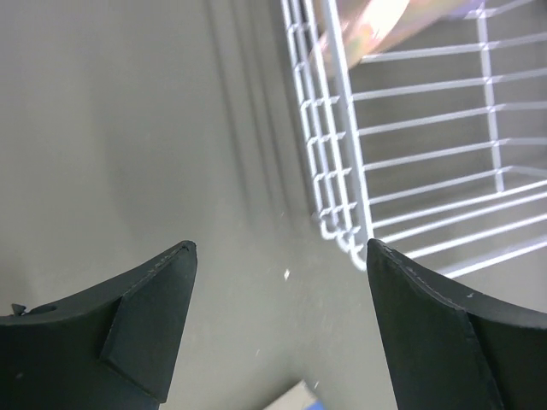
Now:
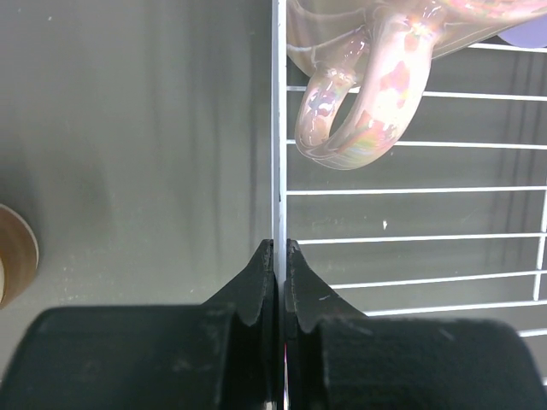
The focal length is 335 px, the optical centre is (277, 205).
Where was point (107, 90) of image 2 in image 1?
[24, 197]
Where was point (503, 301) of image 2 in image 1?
hidden
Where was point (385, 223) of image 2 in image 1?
[285, 272]
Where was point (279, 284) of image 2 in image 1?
on the gripper
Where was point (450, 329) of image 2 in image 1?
on the gripper
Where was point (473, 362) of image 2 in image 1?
on the gripper
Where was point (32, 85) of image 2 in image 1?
out of view
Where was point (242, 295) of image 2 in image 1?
on the gripper
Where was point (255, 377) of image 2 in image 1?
on the gripper
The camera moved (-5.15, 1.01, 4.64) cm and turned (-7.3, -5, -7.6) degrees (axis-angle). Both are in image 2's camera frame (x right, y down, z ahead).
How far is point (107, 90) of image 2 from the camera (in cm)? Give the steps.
In image 1: (24, 197)
Lens distortion: small
Corrected for the turn = (24, 197) rotated by (7.3, 5, 7.6) degrees = (69, 125)
Disparity in x = 69 - 107 = -38 px
Pixels from centre = 69 - 277 = -208 px
Depth = (focal length * move right - pixels from centre * move ahead) / disparity = (335 * (-5.15) - (-208) * 4.64) / (-38) = (-1725.25 - (-965.12)) / (-38) = -760.13 / (-38) = 20.0 cm
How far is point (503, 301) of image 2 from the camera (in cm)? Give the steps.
In image 1: hidden, so can't triangulate
Depth: about 27.8 cm
